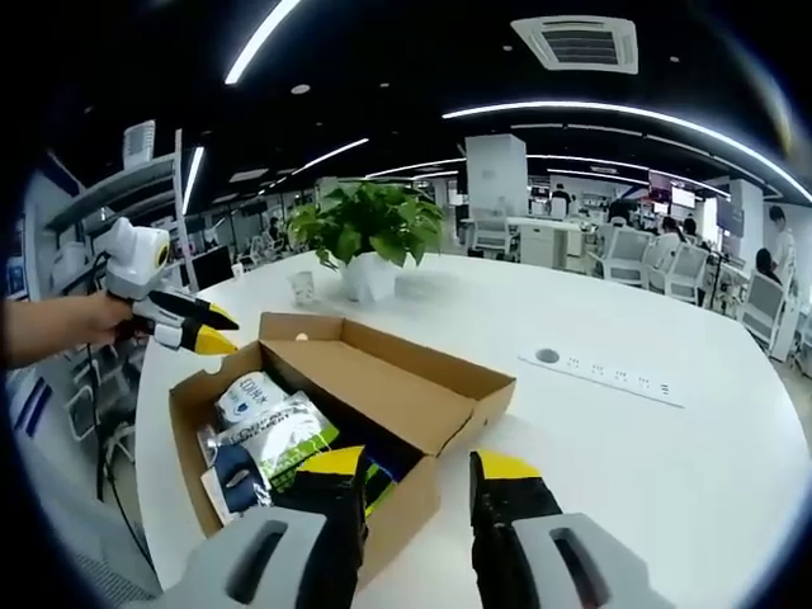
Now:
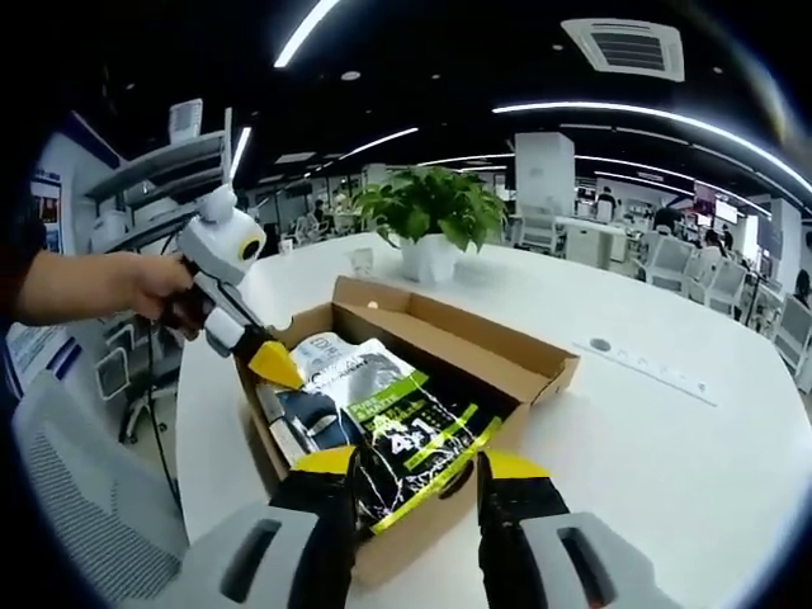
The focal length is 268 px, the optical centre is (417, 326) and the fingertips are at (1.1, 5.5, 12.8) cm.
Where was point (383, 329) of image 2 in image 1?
[303, 373]
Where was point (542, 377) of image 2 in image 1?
[471, 405]
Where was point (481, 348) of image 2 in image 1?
[412, 374]
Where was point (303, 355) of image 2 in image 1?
[231, 400]
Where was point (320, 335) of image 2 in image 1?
[249, 376]
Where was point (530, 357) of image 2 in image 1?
[463, 382]
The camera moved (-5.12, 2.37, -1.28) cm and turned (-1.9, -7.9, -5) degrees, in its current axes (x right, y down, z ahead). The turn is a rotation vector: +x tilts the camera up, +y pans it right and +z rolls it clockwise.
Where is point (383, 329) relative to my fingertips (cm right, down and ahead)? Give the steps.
Match in image 1: (303, 373)
Lens distortion: too large to triangulate
Depth by eye ~ 27.8 cm
Right of the camera = (x - centre x) * depth / focal length = (383 - 417) * 27.8 / 268 = -3.5 cm
Down from the camera = (y - centre y) * depth / focal length = (329 - 326) * 27.8 / 268 = 0.3 cm
Offset = (right, down, depth) - fingertips = (-3.5, 0.3, 27.8) - (1.1, 5.5, 12.8) = (-4.6, -5.2, 15.0) cm
Is that point where the fingertips would close? no
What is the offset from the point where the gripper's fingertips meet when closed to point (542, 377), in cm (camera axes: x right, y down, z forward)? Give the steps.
Match in image 1: (471, 405)
Lens distortion: too large to triangulate
Depth by eye ~ 28.8 cm
Right of the camera ~ 14.7 cm
Down from the camera ~ 6.0 cm
Offset = (right, down, depth) - fingertips = (14.7, 6.0, 28.8) - (1.1, 5.5, 12.8) = (13.6, 0.5, 16.0) cm
Is that point where the fingertips would close? no
